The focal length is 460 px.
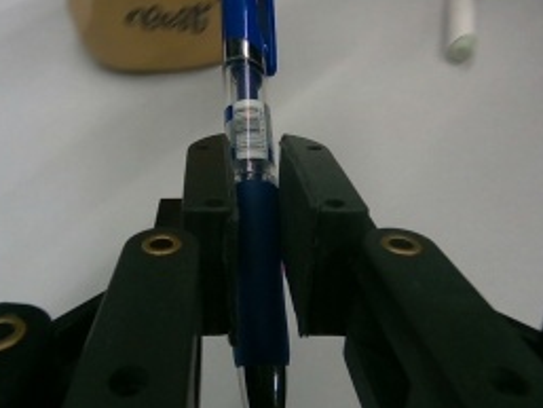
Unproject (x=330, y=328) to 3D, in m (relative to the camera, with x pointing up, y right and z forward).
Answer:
(-0.022, 0.010, 0.085)

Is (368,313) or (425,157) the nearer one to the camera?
(368,313)

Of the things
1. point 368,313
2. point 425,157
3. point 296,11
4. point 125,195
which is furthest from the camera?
point 296,11

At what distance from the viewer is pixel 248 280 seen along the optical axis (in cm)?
9.1

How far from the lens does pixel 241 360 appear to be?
86mm

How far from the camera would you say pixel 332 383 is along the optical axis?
0.15m

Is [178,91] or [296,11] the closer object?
[178,91]

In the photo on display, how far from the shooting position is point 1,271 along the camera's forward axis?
15.1 centimetres

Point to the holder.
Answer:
[144, 7]

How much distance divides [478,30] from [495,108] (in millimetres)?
55

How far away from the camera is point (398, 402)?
0.07 m

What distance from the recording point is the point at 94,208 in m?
0.17

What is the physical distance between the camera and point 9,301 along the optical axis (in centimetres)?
14.6

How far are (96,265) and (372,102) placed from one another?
0.14 meters

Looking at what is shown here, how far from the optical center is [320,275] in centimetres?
8.1

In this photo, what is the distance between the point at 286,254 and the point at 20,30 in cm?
19.6

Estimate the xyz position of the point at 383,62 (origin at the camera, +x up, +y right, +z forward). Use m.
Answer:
(0.070, 0.054, 0.231)

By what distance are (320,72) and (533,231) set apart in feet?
0.37

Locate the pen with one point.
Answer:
(246,102)
